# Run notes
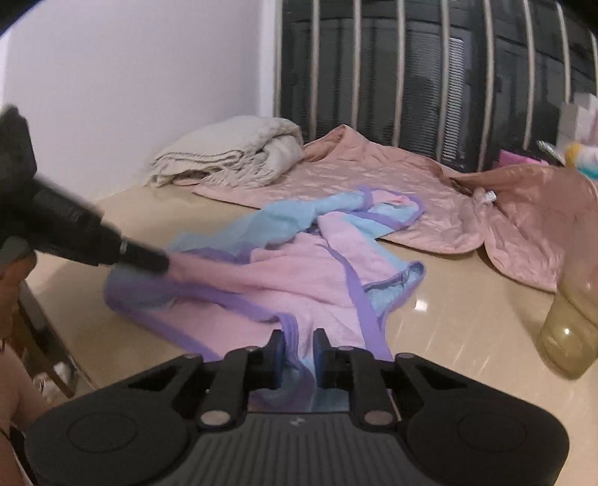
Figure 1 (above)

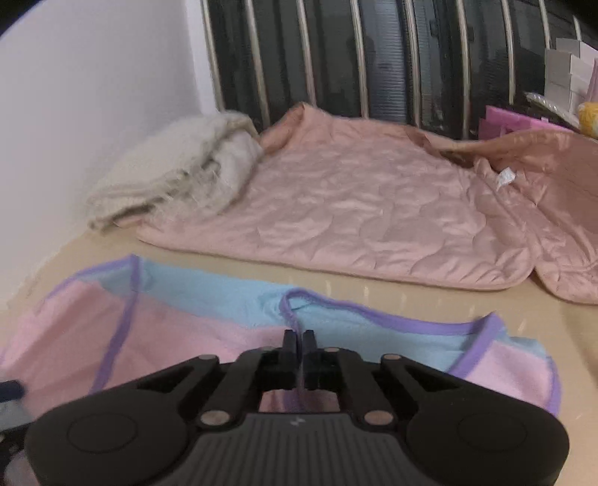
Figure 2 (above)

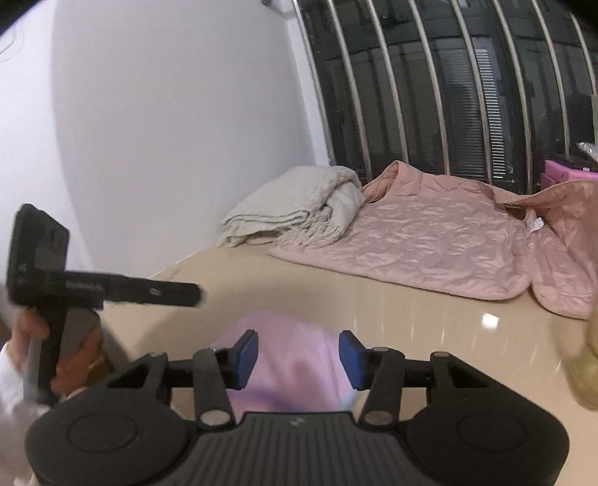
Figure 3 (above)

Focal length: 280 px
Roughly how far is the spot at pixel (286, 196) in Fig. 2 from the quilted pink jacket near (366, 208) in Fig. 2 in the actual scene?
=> Around 115 mm.
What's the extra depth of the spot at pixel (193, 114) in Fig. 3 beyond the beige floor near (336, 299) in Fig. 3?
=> Roughly 257 mm.
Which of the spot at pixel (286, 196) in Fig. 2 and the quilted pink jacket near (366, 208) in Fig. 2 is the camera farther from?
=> The spot at pixel (286, 196) in Fig. 2.
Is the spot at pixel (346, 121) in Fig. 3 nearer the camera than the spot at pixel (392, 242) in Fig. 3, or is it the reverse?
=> It's the spot at pixel (392, 242) in Fig. 3.
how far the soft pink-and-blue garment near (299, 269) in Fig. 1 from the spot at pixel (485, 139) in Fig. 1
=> 736 mm or so.
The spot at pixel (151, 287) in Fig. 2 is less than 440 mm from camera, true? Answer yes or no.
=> Yes.
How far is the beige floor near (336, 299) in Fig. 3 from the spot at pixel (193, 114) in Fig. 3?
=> They're about 621 mm apart.
